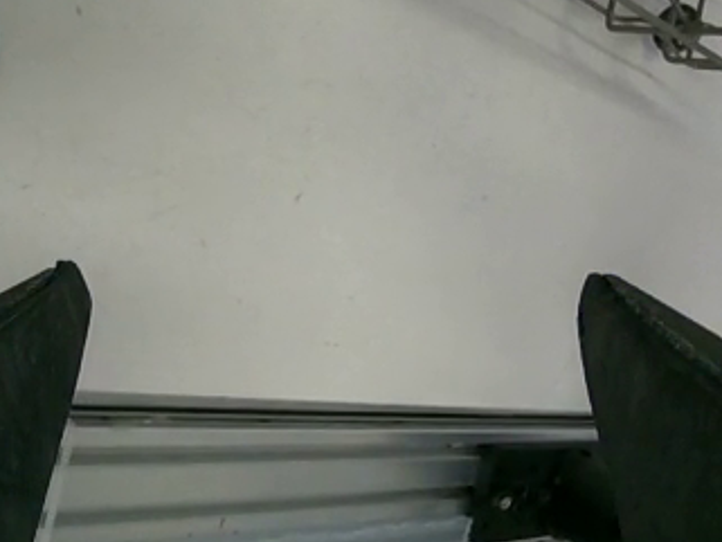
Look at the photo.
> how far away is the spot at (563, 336) from the camera in this shot
651mm
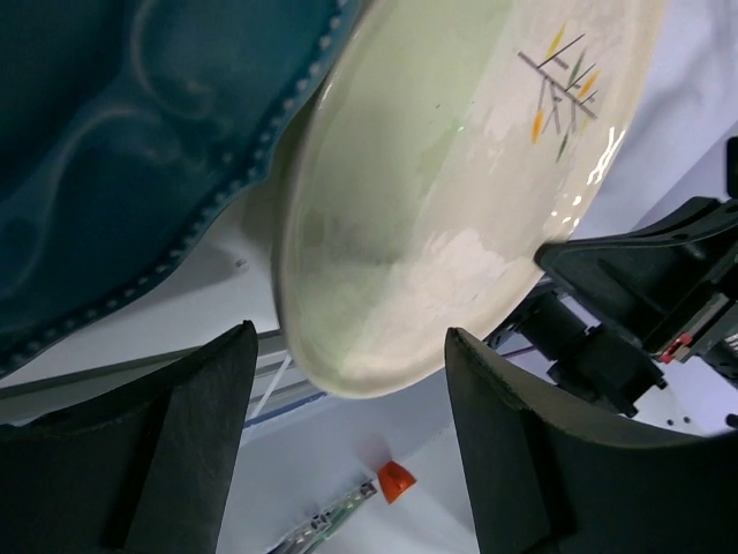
> how far away is the spot at (89, 253) from the camera in this shot
96mm
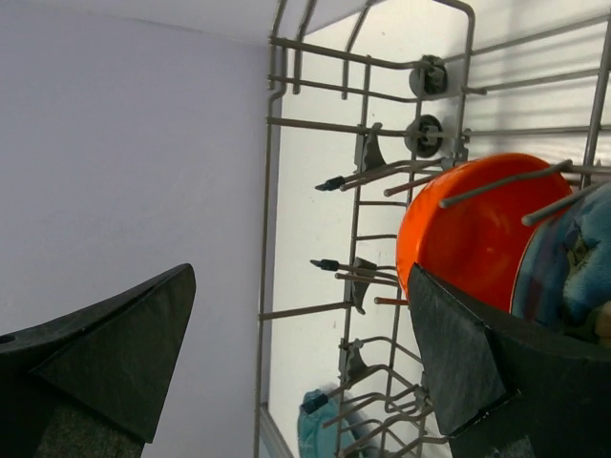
> how far away is the spot at (526, 363) from the camera in this shot
65mm
